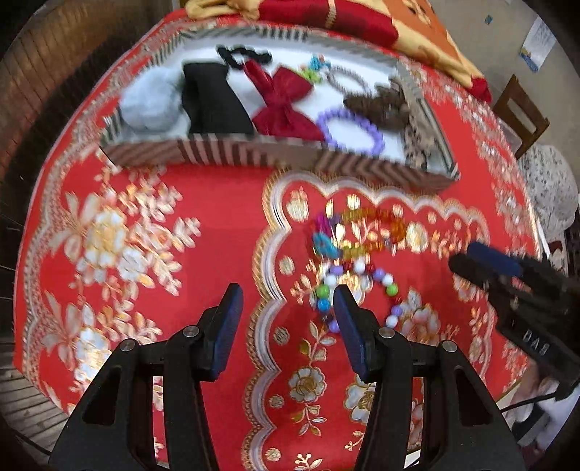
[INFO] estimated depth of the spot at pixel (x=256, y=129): 163 millimetres.
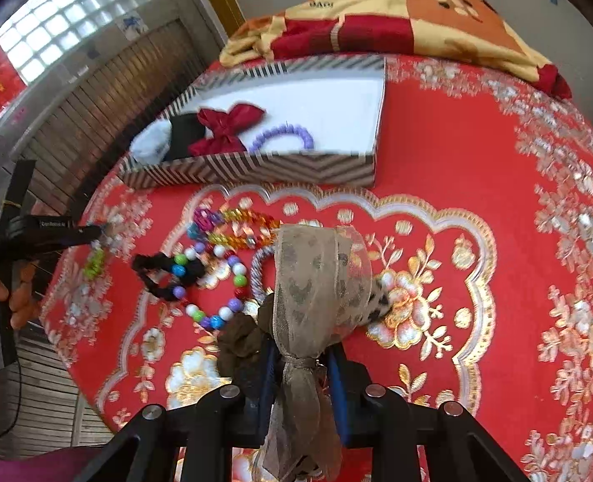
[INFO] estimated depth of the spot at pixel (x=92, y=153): 436 millimetres.
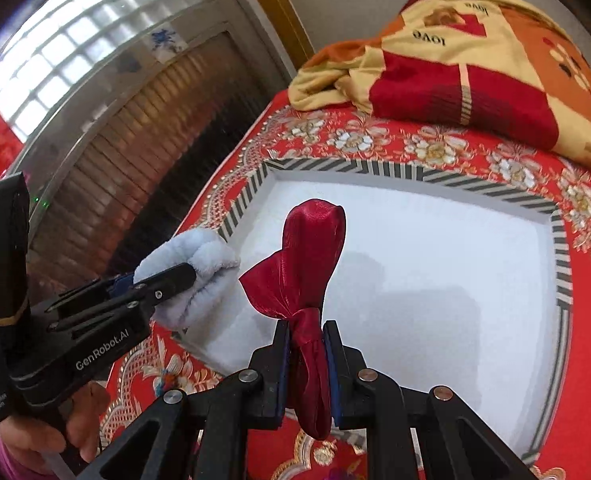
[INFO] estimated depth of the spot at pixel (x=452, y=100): 227 millimetres.
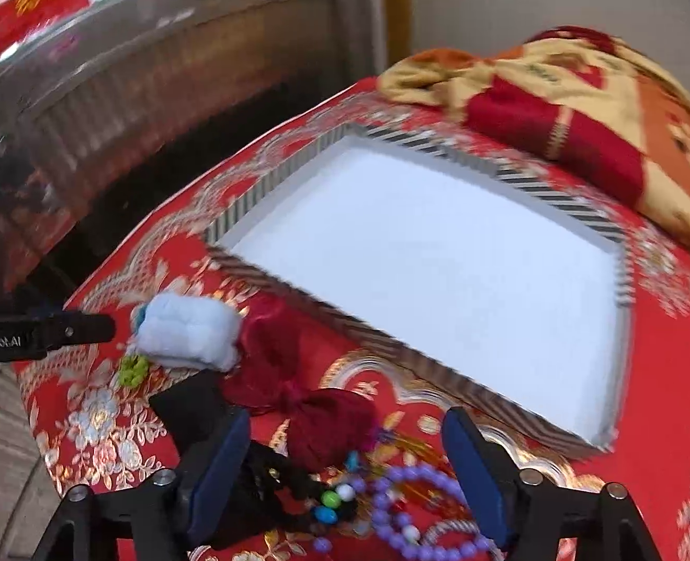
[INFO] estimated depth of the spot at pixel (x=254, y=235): 291 millimetres.
